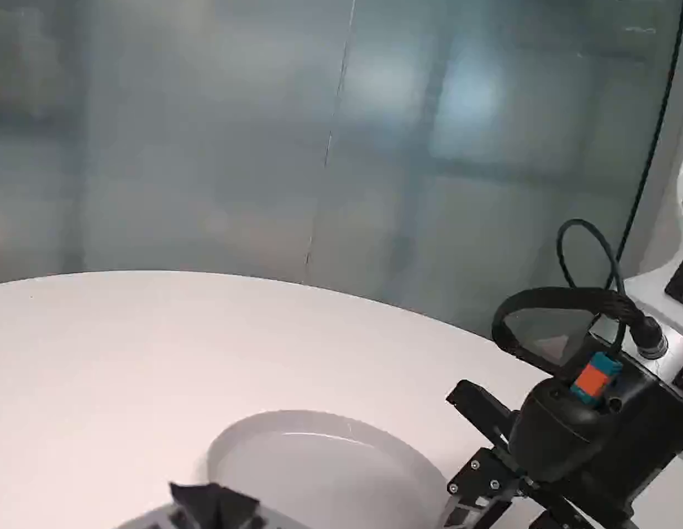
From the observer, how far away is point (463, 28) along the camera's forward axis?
119.9 centimetres

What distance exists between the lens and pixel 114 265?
2.921 ft

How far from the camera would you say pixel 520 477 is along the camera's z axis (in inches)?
11.31

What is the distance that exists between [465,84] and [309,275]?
53.0 centimetres

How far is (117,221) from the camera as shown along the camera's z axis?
872mm

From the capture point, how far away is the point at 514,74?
4.388ft

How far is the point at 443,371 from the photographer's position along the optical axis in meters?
0.668

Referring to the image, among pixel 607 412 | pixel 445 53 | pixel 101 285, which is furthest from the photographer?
pixel 445 53

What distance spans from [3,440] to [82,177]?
0.561 metres

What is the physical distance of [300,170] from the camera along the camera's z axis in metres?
1.058

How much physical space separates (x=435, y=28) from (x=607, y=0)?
66.0 centimetres

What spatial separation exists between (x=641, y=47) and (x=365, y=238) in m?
1.127

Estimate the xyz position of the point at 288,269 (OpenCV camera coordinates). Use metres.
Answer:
(-0.099, 0.003, 1.118)

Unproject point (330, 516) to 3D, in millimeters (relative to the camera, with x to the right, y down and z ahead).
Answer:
(-2, 175, 361)

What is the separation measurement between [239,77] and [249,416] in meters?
0.669

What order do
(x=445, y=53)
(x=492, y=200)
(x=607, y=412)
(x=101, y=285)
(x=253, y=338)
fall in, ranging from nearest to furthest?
(x=607, y=412), (x=253, y=338), (x=101, y=285), (x=445, y=53), (x=492, y=200)

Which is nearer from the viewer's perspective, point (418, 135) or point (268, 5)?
point (268, 5)

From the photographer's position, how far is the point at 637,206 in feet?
6.466

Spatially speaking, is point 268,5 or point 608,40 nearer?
point 268,5

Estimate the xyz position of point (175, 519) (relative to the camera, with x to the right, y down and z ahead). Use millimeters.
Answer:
(-32, 51, 99)

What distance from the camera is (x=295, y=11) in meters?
0.954

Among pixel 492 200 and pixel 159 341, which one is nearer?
pixel 159 341

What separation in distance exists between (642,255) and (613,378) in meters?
1.986
